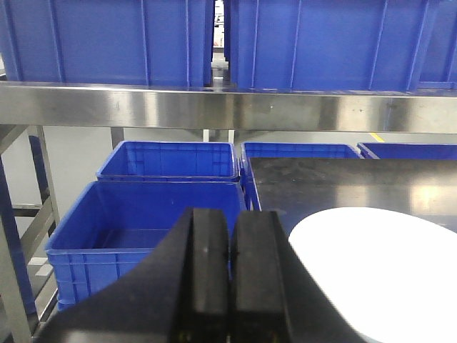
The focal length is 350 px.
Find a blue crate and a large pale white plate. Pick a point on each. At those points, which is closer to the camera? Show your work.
Blue crate: pixel (290, 44), depth ≈ 56.4 cm
Large pale white plate: pixel (383, 264), depth ≈ 32.1 cm
Compare the depths: 32.1 < 56.4
Closer: large pale white plate
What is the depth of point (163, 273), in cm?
7.9
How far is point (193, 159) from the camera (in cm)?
128.6
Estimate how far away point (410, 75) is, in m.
0.582
